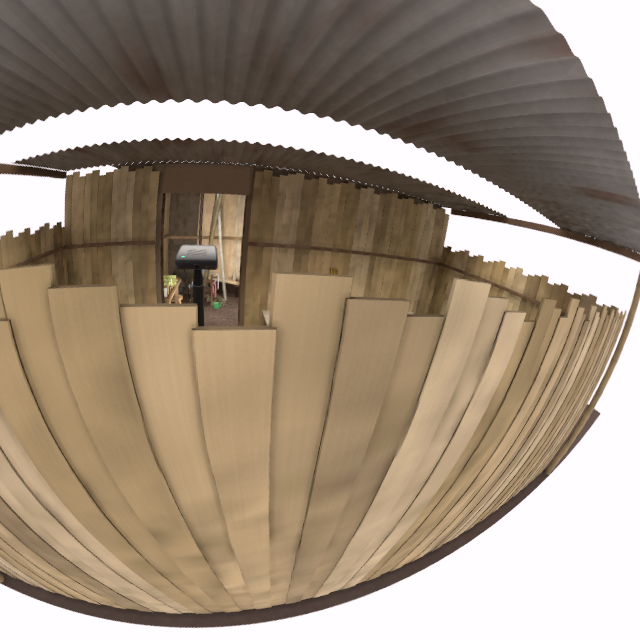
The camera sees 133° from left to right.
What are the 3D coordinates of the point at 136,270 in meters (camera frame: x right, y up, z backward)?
(-1.889, 0.509, -2.368)

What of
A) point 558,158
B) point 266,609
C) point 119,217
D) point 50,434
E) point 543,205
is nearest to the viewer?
point 50,434

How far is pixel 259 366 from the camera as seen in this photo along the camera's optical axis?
30.5 centimetres

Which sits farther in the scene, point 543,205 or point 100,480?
point 543,205

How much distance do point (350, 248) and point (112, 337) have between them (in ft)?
9.943

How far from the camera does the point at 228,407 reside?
0.312m

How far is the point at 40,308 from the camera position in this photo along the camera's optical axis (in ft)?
0.628

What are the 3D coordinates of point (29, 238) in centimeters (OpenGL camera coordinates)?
(-243.9, 68.4, -130.2)

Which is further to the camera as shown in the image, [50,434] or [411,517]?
[411,517]

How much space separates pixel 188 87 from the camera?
65.3 cm

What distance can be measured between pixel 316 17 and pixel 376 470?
95.8cm

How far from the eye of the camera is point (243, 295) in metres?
2.919

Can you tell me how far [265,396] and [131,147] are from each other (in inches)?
83.25

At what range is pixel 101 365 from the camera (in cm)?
23.7

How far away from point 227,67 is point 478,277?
3.269m

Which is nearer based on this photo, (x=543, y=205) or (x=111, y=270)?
(x=543, y=205)

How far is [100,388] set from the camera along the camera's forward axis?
0.804 feet

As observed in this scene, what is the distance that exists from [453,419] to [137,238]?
9.593 feet

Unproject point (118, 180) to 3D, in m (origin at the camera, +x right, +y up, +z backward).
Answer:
(-1.985, 1.374, -1.954)

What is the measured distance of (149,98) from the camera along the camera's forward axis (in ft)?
2.247

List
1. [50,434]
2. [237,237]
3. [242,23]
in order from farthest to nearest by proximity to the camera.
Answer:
[237,237] > [242,23] > [50,434]

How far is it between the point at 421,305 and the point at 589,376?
2.716 meters

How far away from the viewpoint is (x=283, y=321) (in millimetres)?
300
